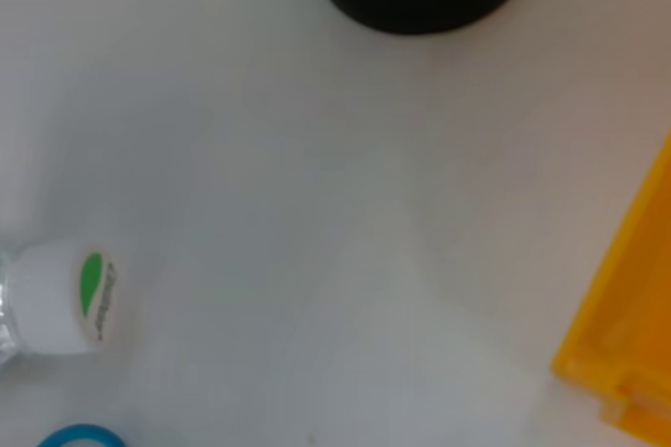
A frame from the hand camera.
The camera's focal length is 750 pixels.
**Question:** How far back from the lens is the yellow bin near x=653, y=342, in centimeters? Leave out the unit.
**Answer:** 21.4

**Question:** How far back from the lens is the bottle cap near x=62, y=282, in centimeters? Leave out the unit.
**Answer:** 20.0

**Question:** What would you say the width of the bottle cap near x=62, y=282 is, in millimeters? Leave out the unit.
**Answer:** 30

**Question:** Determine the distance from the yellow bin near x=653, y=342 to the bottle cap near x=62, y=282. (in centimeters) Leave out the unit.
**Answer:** 16.3

